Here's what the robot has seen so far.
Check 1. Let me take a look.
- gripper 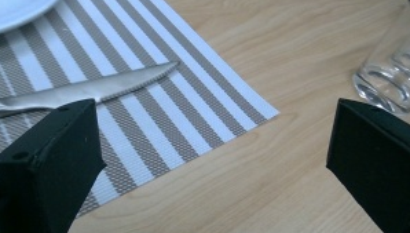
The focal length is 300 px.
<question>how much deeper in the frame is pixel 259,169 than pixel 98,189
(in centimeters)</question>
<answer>About 4.2 cm.</answer>
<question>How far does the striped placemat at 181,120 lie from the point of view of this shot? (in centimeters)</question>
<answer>About 20.8 cm.</answer>
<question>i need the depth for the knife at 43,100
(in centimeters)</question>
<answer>About 18.0 cm.</answer>
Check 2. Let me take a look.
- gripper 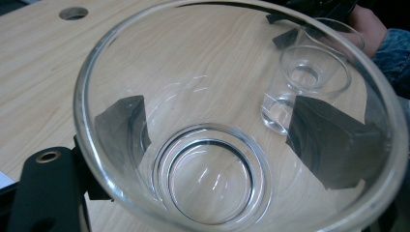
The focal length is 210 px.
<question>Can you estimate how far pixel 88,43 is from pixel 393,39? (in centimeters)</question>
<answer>About 46.6 cm.</answer>
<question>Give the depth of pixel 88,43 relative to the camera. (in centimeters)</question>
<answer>About 33.4 cm.</answer>
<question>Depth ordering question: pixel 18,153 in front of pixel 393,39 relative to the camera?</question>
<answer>Yes.</answer>
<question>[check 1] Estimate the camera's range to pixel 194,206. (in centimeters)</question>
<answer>About 16.9 cm.</answer>
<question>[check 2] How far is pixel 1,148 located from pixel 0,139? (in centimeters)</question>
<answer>About 1.2 cm.</answer>
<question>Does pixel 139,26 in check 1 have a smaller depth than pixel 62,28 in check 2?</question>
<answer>Yes.</answer>
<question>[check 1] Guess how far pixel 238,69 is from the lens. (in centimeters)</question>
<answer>About 26.6 cm.</answer>
